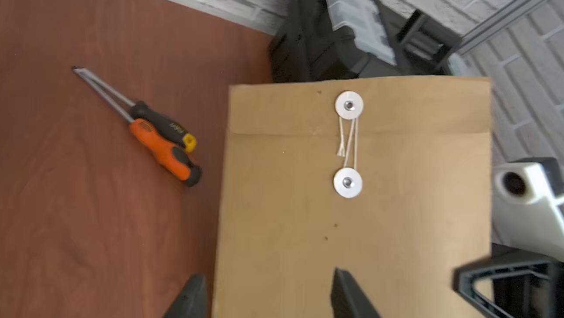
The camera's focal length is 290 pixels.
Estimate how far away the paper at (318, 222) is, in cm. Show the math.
True span ≈ 21.2 cm
Edges: (219, 222), (489, 222)
Span in the image = 489 − 219 = 270 px
Distance from the camera = focal length × true span ÷ span in the image = 290 × 21.2 ÷ 270 = 22.8 cm
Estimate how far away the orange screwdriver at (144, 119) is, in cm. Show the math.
True span ≈ 18.2 cm
Edges: (91, 71), (201, 172)
Span in the image = √((201 − 91)² + (172 − 71)²) = 149 px
Distance from the camera = focal length × true span ÷ span in the image = 290 × 18.2 ÷ 149 = 35.4 cm
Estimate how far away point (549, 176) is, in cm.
26.4
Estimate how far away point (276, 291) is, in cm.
23.0
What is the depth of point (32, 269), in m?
0.262
